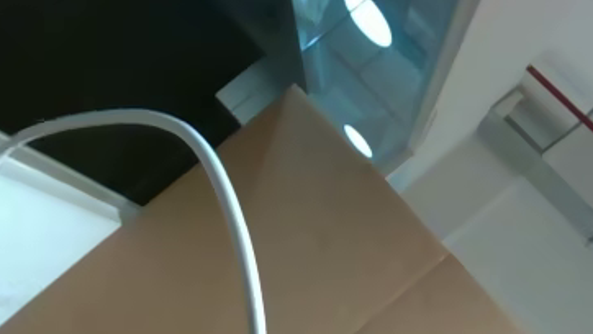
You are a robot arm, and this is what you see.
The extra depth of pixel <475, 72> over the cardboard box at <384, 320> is 1.18 metres.
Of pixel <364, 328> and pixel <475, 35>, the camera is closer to pixel <364, 328>.
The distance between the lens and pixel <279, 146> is 0.96 metres.
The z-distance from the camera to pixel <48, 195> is 0.72 metres.
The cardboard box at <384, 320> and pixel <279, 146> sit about 0.35 metres from each other.
